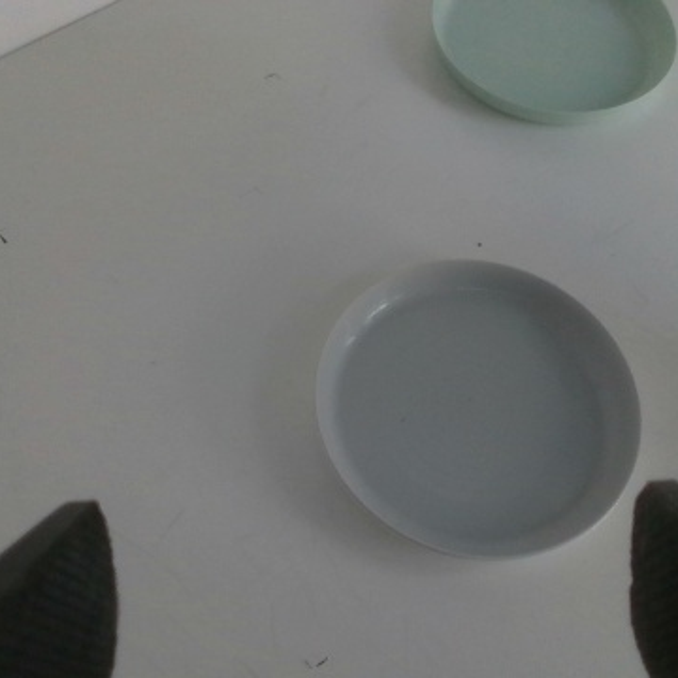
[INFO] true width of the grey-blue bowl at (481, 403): 0.183 metres
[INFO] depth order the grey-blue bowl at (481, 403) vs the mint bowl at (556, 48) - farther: The mint bowl
